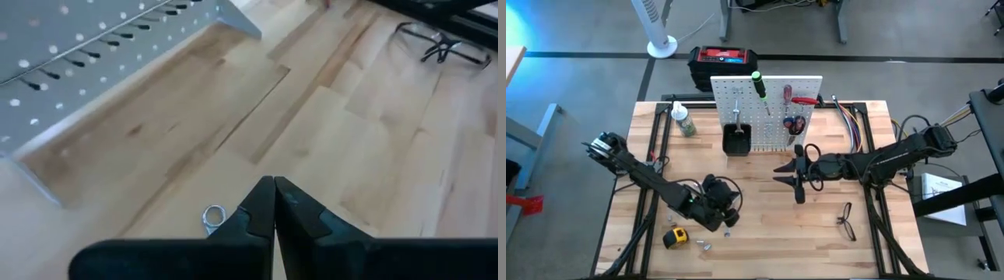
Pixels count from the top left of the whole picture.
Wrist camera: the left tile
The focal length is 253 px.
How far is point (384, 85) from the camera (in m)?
0.350
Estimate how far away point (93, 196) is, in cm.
22.6
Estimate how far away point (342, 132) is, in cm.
29.6
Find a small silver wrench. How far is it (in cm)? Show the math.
Position in the image: (212, 219)
Edges: (204, 224), (222, 207)
Apparent size = sqrt((222 - 204)^2 + (224 - 207)^2) = 25 px
Real size ≈ 2.2 cm
Distance = focal length * real size / apparent size = 253 * 2.2 / 25 = 22.3 cm
